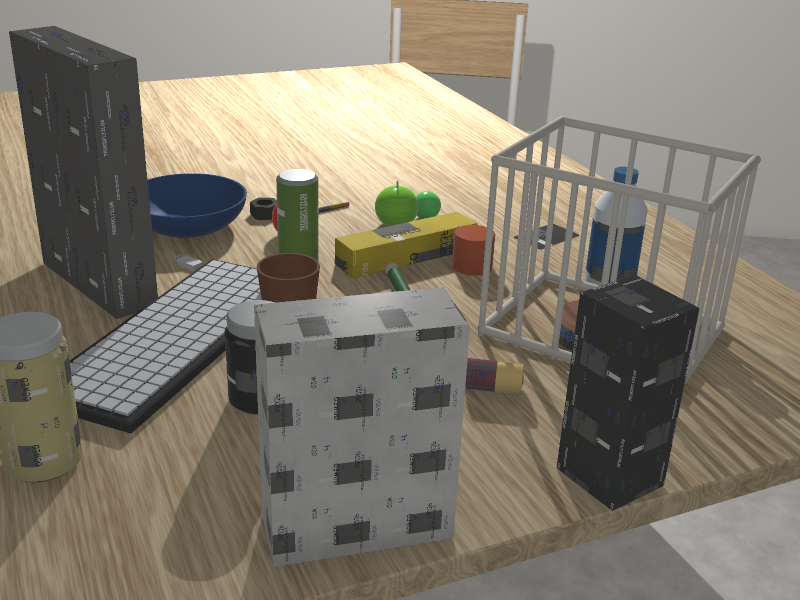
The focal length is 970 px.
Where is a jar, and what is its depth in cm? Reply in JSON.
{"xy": [36, 399], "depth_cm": 84.0}
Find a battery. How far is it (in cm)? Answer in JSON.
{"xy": [494, 376], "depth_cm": 102.5}
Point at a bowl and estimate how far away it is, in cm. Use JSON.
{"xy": [193, 202], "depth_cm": 145.3}
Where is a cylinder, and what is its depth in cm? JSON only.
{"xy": [470, 249], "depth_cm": 127.9}
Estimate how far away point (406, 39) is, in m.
3.04
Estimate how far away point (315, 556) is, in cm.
80.4
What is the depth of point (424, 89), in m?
2.10
